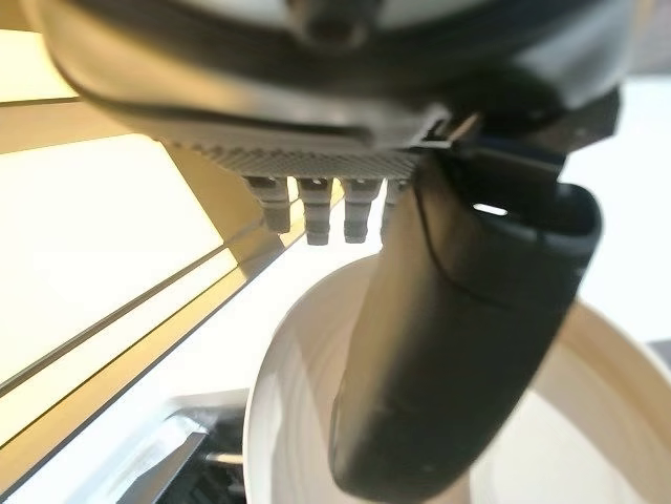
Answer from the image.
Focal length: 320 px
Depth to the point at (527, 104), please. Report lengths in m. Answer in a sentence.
In this image, the depth of the point at (527, 104) is roughly 0.049 m.
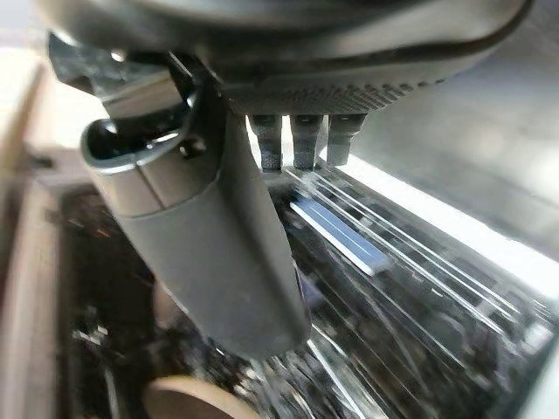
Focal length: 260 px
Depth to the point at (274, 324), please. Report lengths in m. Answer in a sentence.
In this image, the depth of the point at (274, 324) is roughly 0.089 m.
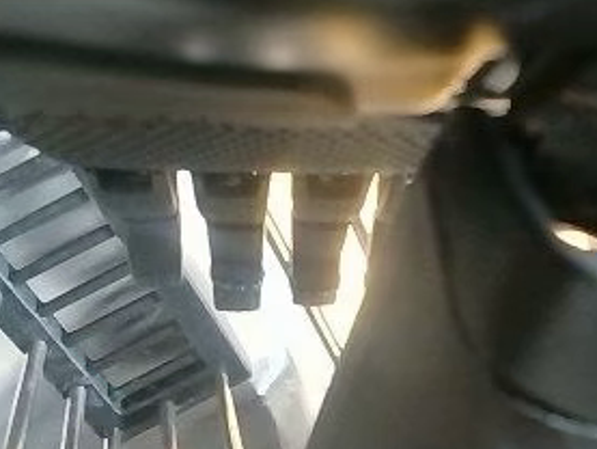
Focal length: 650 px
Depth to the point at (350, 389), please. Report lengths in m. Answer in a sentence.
In this image, the depth of the point at (350, 389) is roughly 0.069 m.
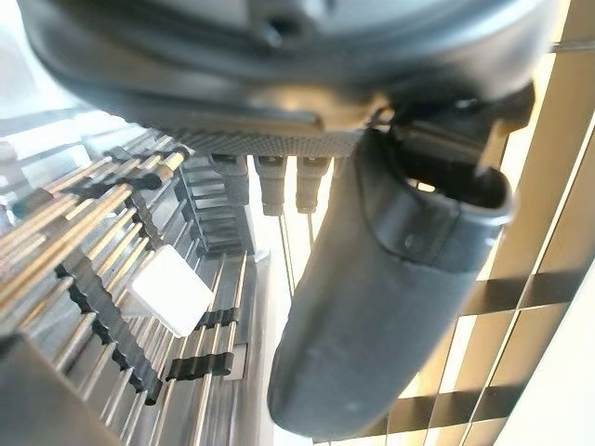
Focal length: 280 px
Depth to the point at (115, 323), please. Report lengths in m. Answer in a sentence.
In this image, the depth of the point at (115, 323) is roughly 0.206 m.
